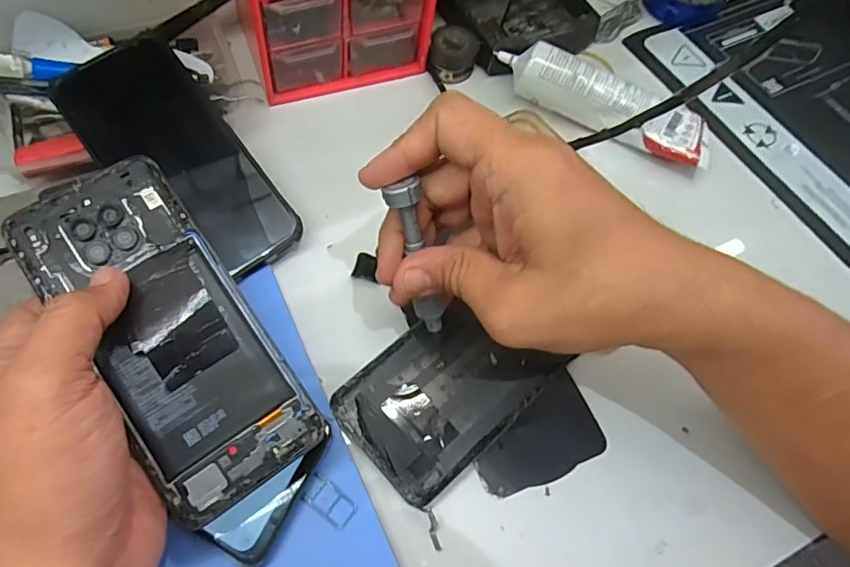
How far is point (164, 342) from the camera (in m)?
0.234
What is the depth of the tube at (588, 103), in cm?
37.9
